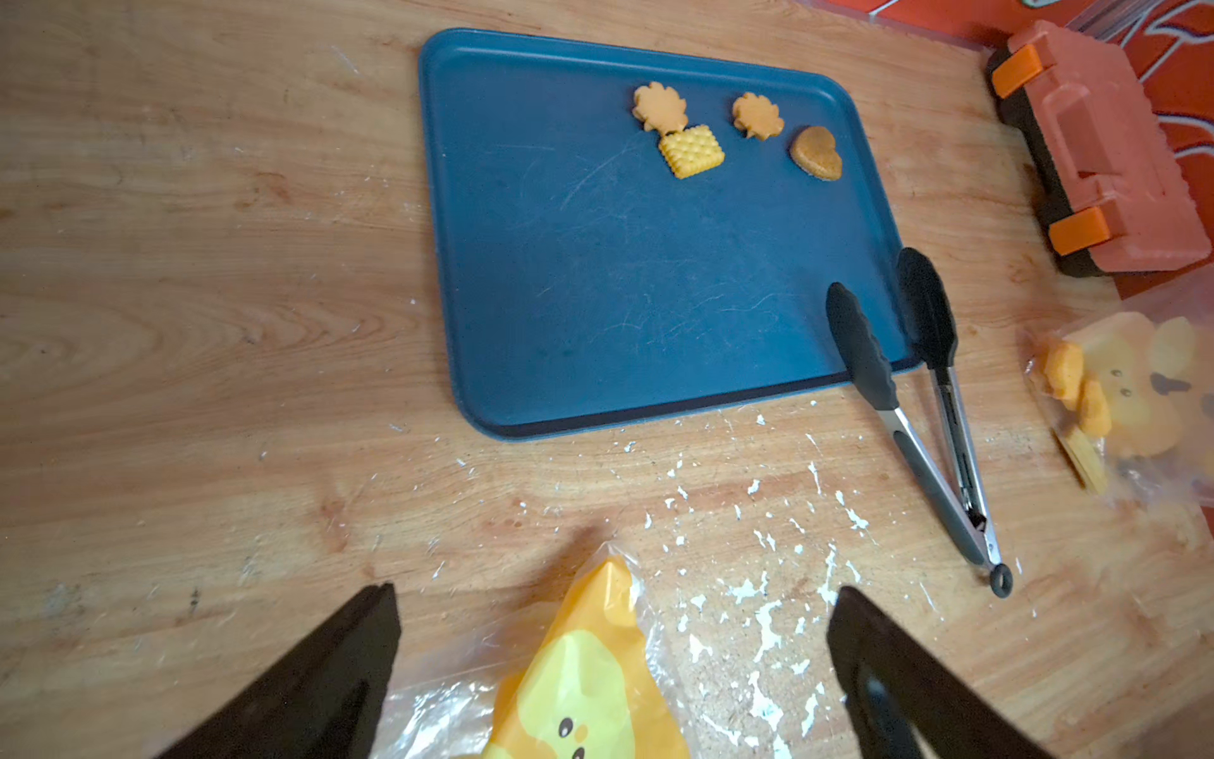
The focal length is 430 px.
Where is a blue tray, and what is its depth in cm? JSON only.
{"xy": [592, 295], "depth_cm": 28.5}
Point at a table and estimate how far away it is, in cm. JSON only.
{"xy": [197, 330], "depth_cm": 21.9}
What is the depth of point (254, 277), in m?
0.233
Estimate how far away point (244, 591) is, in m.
0.200
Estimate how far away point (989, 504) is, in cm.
35.3
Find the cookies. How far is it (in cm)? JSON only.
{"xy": [1066, 374], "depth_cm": 38.0}
